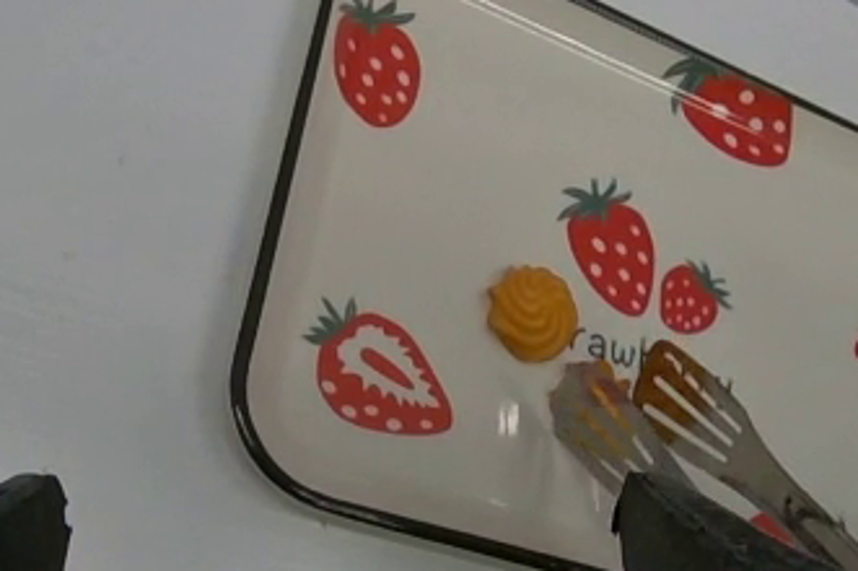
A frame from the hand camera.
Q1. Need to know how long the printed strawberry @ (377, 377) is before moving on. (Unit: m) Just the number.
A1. 0.066

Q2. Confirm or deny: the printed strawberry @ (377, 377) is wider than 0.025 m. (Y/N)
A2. Y.

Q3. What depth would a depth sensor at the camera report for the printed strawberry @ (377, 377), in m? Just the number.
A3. 0.395

